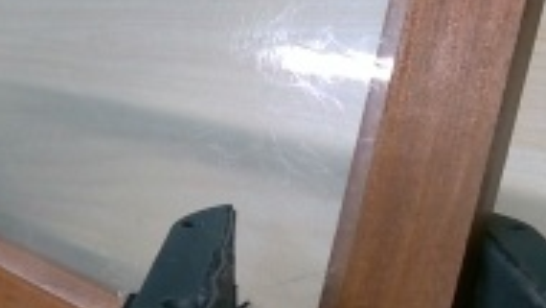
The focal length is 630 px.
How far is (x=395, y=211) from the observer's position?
87mm

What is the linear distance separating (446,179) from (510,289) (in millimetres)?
17

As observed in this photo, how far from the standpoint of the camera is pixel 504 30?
0.086 metres

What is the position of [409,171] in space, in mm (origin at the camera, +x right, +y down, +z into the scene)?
(19, 3, 88)

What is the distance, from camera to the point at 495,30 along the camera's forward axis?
8.7 centimetres

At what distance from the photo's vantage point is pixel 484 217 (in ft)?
0.276

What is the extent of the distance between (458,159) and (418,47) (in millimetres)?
18

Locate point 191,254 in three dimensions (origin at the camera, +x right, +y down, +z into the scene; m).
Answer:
(-0.011, 0.014, 0.086)

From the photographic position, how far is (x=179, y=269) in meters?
0.082

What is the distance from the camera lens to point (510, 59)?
8.5 cm

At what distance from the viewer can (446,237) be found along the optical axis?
83mm

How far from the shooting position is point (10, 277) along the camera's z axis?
15.3cm

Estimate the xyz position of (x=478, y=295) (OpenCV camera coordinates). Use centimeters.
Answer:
(2.8, 1.9, 8.4)

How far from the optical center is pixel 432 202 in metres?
0.085
